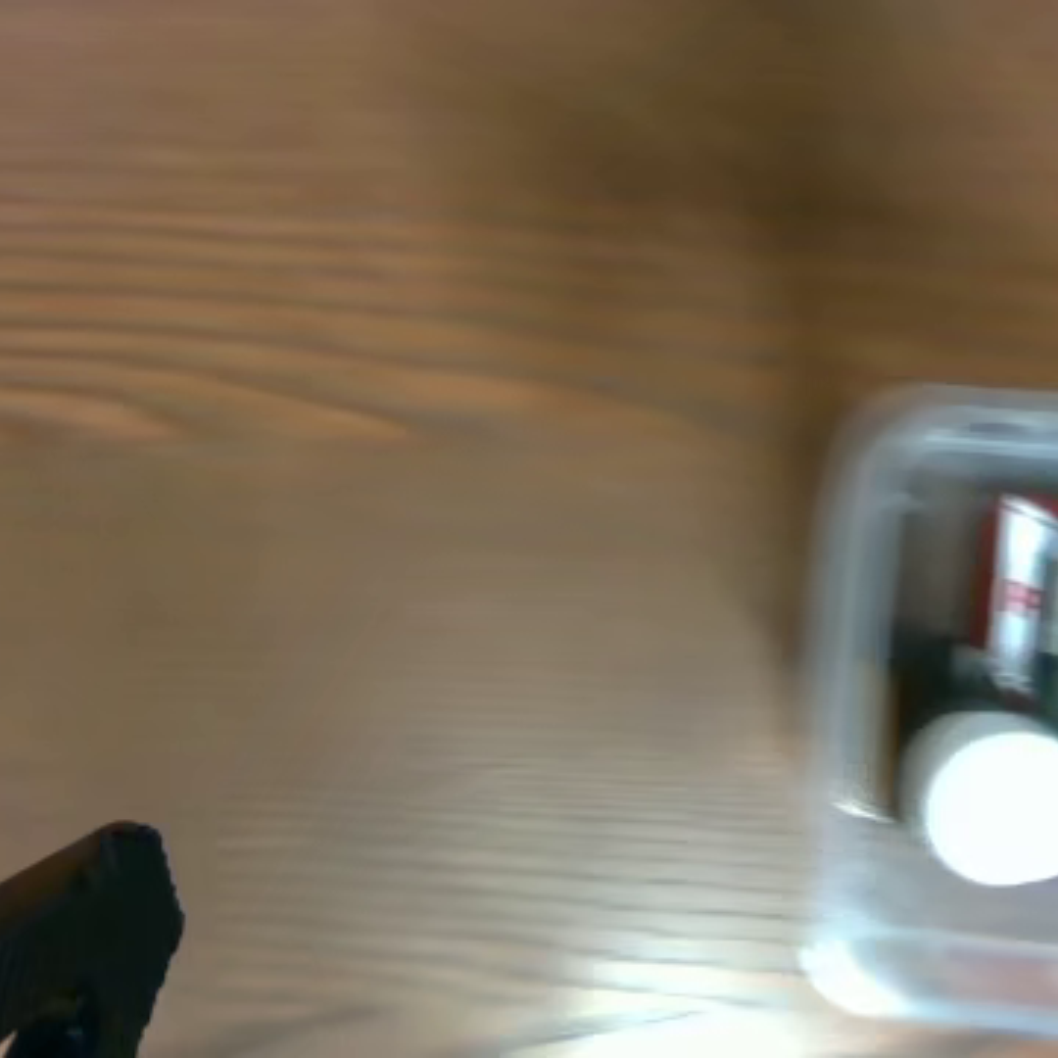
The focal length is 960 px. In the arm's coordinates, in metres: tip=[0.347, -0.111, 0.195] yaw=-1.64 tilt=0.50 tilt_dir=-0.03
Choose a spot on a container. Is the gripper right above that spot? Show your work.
Container: pixel (936, 950)
Spot straight below the gripper: (610, 668)
Error right in the image ≈ 0.101 m
Error up in the image ≈ -0.085 m
Image right, in the arm's axes = (cos(yaw), sin(yaw)) = (cos(-1.64), sin(-1.64)) = (-0.069, -0.998)
Image up, in the arm's axes = (-sin(yaw), cos(yaw)) = (0.998, -0.069)
Move = error right × image right + error up × image up = 0.101 × (-0.069, -0.998) + (-0.085) × (0.998, -0.069) = (-0.092, -0.095) m
Target = tip + move = (0.347, -0.111) + (-0.092, -0.095) = (0.255, -0.206) m
Length of the move = √((-0.092)² + (-0.095)²) = 0.132 m
Lined up (within 0.02 m)? 0.132 ≥ 0.02, so no
